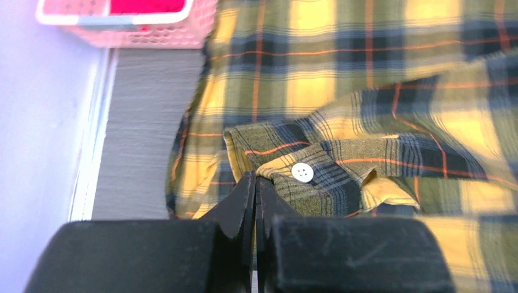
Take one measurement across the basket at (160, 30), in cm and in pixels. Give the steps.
True size ≈ 20.1 cm
Opposite edges: (47, 24), (212, 24)
Apparent size = 212 - 47 = 165 px
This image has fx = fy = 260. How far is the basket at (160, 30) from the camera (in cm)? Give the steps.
Distance from the camera = focal length · true size / apparent size = 260 · 20.1 / 165 = 31.7 cm
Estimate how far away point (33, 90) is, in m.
0.347
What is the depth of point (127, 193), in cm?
34.7
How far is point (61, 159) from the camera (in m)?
0.391
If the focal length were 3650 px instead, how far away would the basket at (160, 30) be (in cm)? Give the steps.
Distance from the camera = focal length · true size / apparent size = 3650 · 20.1 / 165 = 444.6 cm
